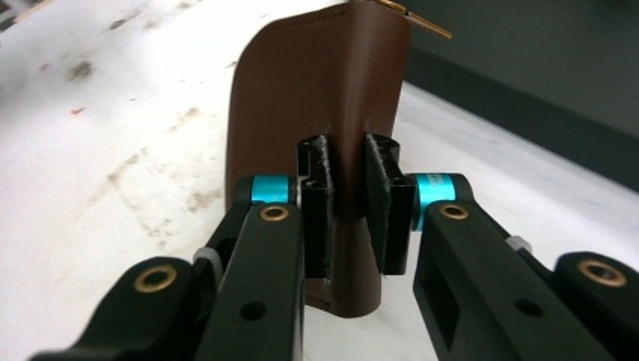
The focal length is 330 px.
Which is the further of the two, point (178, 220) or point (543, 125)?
point (178, 220)

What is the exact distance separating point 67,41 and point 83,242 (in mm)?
253

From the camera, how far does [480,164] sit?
0.539ft

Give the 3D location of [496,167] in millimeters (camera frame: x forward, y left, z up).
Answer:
(161, -88, 6)

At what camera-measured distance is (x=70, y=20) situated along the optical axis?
0.354m

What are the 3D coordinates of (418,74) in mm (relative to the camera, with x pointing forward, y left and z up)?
(189, -57, 61)

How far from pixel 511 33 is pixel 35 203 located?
1.084 feet

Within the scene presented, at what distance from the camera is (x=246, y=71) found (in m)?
0.146

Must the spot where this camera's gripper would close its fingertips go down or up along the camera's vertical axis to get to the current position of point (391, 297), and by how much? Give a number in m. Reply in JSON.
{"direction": "down", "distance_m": 0.044}

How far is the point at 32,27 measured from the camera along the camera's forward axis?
36.4 cm

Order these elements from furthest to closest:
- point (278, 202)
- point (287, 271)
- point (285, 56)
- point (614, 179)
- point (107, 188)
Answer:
1. point (107, 188)
2. point (614, 179)
3. point (285, 56)
4. point (278, 202)
5. point (287, 271)

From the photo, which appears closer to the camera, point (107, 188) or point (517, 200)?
point (517, 200)

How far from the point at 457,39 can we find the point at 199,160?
18.2cm

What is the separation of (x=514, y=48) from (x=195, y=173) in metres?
0.209

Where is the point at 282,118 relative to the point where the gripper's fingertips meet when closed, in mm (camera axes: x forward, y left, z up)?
(13, 23, 30)

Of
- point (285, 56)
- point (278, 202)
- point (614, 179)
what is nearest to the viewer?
point (278, 202)

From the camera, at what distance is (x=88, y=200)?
211mm

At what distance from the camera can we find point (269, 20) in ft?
0.883

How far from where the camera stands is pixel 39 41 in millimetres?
343

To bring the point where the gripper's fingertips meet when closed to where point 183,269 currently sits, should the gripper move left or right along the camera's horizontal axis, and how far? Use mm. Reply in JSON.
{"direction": "left", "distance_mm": 34}

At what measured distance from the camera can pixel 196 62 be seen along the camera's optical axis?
0.860 feet

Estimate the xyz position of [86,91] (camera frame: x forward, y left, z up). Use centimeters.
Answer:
(27.6, 19.7, 7.6)

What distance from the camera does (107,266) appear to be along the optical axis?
18.2 centimetres

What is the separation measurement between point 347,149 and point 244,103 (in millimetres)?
66

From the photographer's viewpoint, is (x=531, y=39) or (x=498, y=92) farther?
(x=531, y=39)

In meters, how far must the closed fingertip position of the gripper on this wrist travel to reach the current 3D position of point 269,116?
0.048

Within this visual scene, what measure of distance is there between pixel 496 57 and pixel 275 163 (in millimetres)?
154
